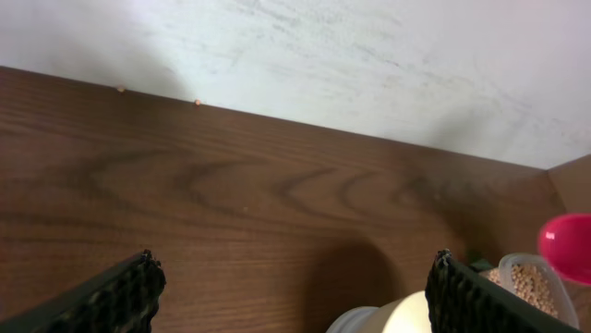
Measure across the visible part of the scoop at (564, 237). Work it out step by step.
Physical size ~ 6.0 cm
Edges: (564, 215), (564, 278)
Apparent size = 278 - 215 = 63 px
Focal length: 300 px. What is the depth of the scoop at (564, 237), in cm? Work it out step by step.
Depth = focal length * physical size / apparent size = 300 * 6.0 / 63 = 28.6 cm
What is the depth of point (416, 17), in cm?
28.5
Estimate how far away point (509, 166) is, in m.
0.739
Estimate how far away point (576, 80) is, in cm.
44.3
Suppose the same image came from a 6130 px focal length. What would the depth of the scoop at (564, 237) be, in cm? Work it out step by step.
Depth = focal length * physical size / apparent size = 6130 * 6.0 / 63 = 583.8 cm
